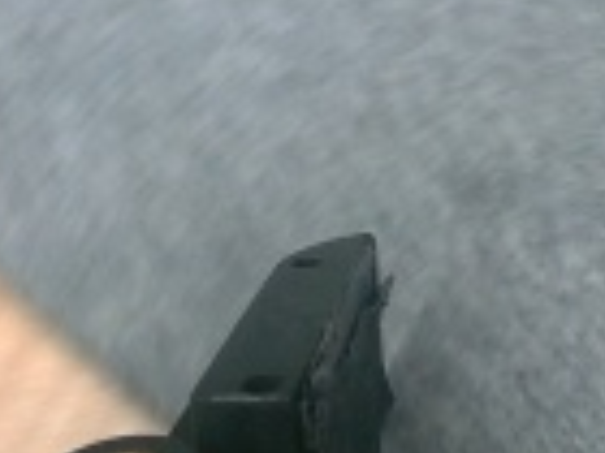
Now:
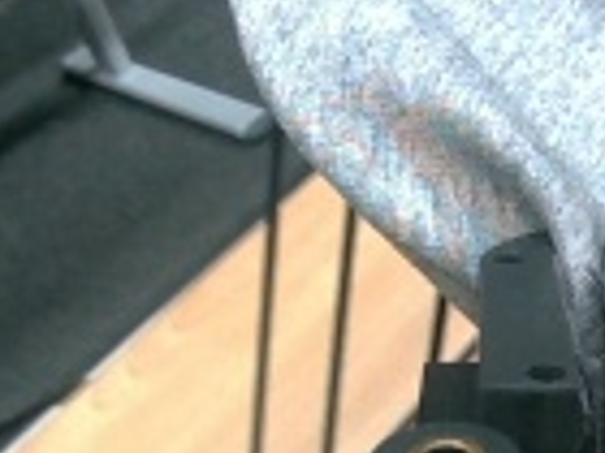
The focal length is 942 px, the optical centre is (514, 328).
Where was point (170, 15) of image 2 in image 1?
out of view
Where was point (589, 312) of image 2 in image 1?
moved
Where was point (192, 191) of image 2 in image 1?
out of view
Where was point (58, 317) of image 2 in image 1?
out of view
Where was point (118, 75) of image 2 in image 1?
out of view
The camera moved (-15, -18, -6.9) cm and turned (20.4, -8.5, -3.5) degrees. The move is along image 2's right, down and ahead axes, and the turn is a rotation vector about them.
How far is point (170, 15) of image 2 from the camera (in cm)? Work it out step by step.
In image 1: out of view, so can't triangulate
Depth by eye ≈ 196.4 cm
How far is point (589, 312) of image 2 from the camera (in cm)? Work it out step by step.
In image 1: it moved, so can't triangulate
Depth by eye ≈ 11.4 cm
